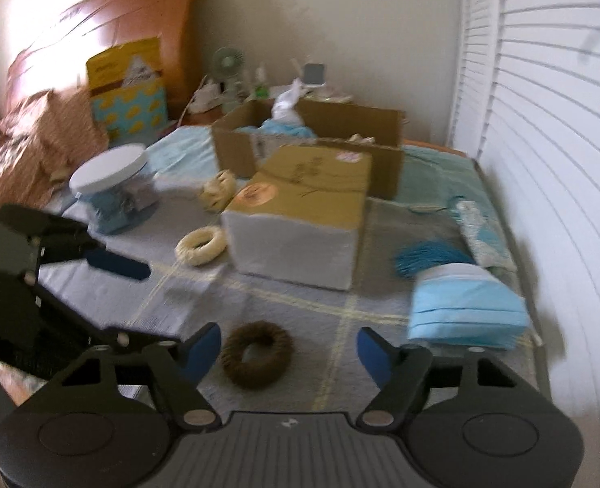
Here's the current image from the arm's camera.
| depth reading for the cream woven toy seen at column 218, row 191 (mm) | 282 |
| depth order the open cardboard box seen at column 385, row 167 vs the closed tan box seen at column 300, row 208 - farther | open cardboard box |
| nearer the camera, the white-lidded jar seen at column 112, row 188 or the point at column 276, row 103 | white-lidded jar seen at column 112, row 188 |
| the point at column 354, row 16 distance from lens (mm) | 757 |
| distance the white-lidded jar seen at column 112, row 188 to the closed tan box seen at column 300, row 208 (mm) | 206 |
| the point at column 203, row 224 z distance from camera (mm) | 299 |
